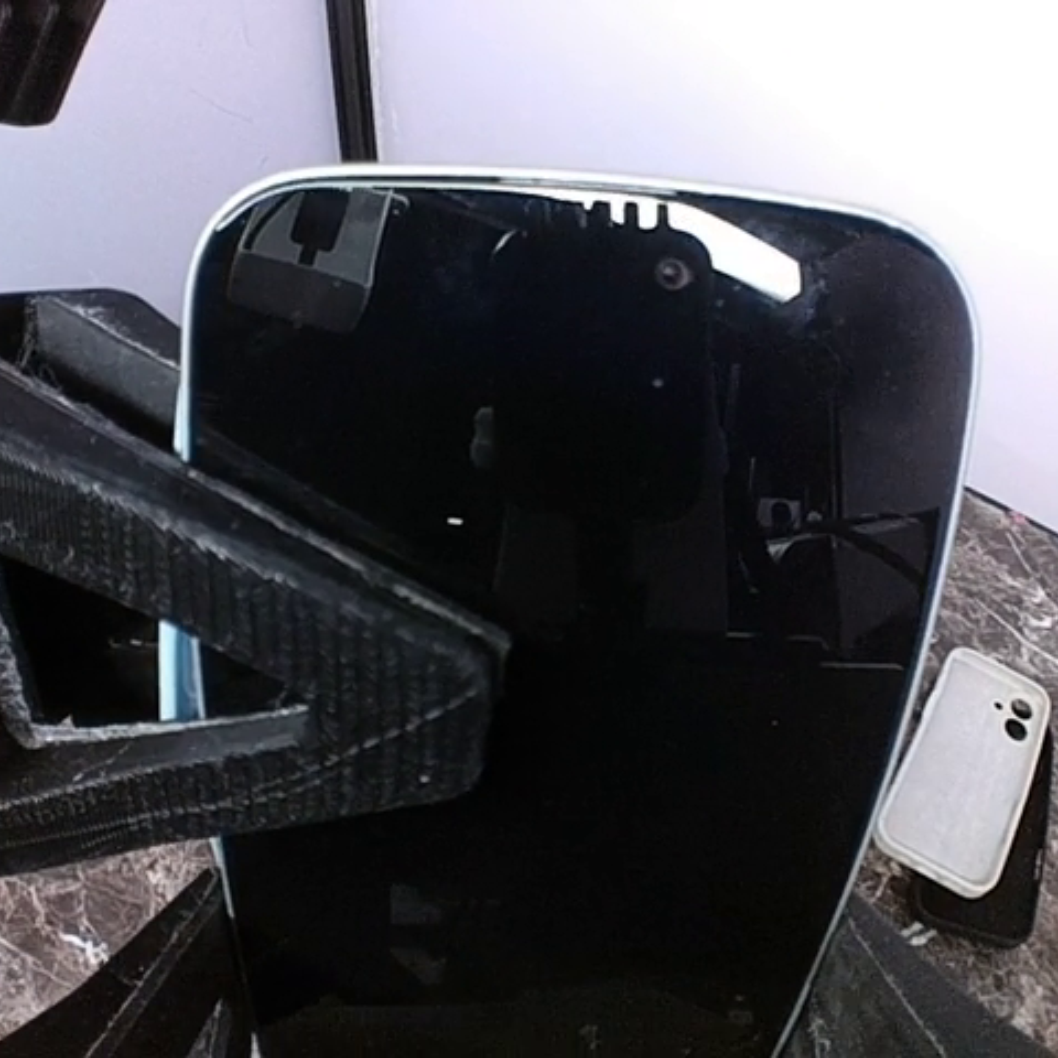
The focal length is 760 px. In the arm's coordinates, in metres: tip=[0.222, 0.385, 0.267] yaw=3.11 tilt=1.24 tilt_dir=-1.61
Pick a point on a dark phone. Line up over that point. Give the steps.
Dark phone: pixel (999, 920)
Going straight down, the gripper lands at: (513, 914)
Offset right in the picture ≈ 0.250 m
Offset up in the picture ≈ 0.041 m
Picture right, in the arm's axes = (cos(yaw), sin(yaw)) = (cos(3.11), sin(3.11)) = (-1.000, 0.032)
Picture up, in the arm's axes = (-sin(yaw), cos(yaw)) = (-0.032, -1.000)
Move = offset right · picture right + offset up · picture up = 0.250 · (-1.000, 0.032) + 0.041 · (-0.032, -1.000) = (-0.251, -0.033) m
Goal = tip + move = (0.222, 0.385) + (-0.251, -0.033) = (-0.029, 0.352) m
Length of the move = √((-0.251)² + (-0.033)²) = 0.253 m
Lined up before moving (within 0.02 m)? 0.253 ≥ 0.02, so no
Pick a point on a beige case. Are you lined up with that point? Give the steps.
Beige case: pixel (955, 803)
Going straight down, the gripper lands at: (513, 914)
Offset right in the picture ≈ 0.236 m
Offset up in the picture ≈ 0.107 m
Picture right, in the arm's axes = (cos(yaw), sin(yaw)) = (cos(3.11), sin(3.11)) = (-1.000, 0.032)
Picture up, in the arm's axes = (-sin(yaw), cos(yaw)) = (-0.032, -1.000)
Move = offset right · picture right + offset up · picture up = 0.236 · (-1.000, 0.032) + 0.107 · (-0.032, -1.000) = (-0.239, -0.099) m
Goal = tip + move = (0.222, 0.385) + (-0.239, -0.099) = (-0.017, 0.286) m
Length of the move = √((-0.239)² + (-0.099)²) = 0.259 m
Lined up (within 0.02 m)? 0.259 ≥ 0.02, so no
